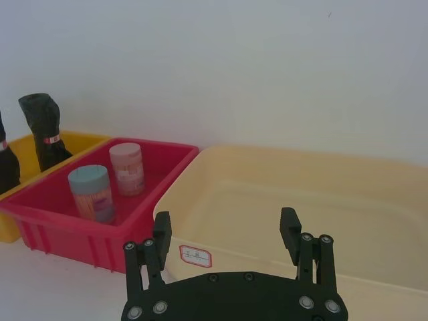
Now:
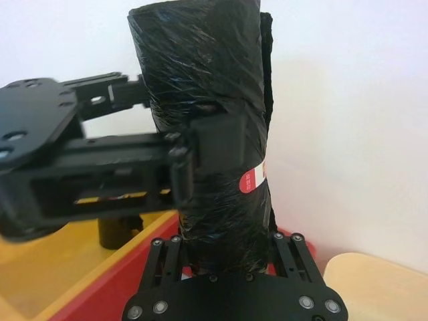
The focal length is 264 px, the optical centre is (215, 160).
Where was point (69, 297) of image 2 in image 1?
[19, 188]
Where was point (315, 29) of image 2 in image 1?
out of view
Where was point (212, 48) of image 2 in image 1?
moved
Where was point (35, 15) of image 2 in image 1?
out of view
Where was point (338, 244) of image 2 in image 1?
[215, 143]
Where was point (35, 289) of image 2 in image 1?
out of view
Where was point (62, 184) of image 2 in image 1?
on the gripper
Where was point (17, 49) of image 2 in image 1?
out of view
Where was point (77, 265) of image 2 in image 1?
hidden
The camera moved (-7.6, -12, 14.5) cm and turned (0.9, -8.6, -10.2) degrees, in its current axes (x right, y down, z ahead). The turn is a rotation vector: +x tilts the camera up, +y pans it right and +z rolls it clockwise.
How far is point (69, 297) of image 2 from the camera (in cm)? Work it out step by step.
Same point in image 1: (19, 188)
Lens distortion: small
Without the rotation = (19, 188) rotated by (-0.9, 8.6, 10.2) degrees = (72, 161)
Disparity in y = 161 − 297 = -136 px
Pixels from centre = 161 − 160 = 1 px
Depth = (focal length × move down − pixels from centre × move ahead) ÷ disparity = (264 × (-12) − 1 × 14.5) ÷ (-136) = (-3168 − 14.5) ÷ (-136) = -3182.5 ÷ (-136) = 23.4 cm
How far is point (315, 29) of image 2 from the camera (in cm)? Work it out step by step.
Same point in image 1: out of view, so can't triangulate
Estimated depth ≈ 25.4 cm
